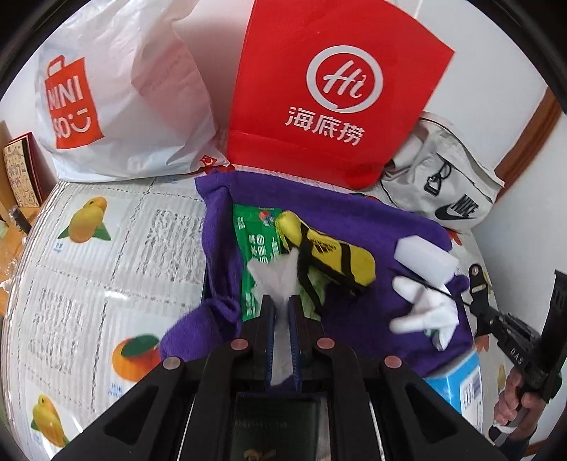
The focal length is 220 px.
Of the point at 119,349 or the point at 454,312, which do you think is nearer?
the point at 119,349

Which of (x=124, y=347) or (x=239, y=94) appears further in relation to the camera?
(x=239, y=94)

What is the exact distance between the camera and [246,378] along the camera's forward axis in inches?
2.51

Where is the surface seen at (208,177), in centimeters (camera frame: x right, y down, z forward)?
(-7.2, -6.9, 20.4)

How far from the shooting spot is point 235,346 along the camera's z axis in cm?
7.5

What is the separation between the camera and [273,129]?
0.779 feet

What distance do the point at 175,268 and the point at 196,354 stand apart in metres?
0.09

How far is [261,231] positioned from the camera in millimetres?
224

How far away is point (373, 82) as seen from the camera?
17.2 centimetres

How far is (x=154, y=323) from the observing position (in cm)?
15.7

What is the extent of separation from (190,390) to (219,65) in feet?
0.99

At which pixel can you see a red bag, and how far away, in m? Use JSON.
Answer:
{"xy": [333, 92], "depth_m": 0.190}

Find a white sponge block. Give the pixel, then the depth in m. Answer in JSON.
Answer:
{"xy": [425, 258], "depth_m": 0.229}

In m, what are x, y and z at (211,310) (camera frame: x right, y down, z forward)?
(-0.050, 0.047, 0.148)

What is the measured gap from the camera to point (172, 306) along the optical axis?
0.557 feet

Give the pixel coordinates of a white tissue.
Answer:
(276, 273)

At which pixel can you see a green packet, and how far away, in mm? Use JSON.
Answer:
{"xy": [251, 248], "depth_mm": 212}

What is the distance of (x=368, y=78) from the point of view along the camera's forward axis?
0.17 m

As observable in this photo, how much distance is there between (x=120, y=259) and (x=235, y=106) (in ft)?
0.69

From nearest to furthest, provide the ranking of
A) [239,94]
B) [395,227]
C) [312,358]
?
[312,358] < [239,94] < [395,227]

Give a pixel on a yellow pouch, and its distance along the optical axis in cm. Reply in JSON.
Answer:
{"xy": [329, 251], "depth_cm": 19.6}

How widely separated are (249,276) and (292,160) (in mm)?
170

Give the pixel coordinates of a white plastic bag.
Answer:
(117, 99)
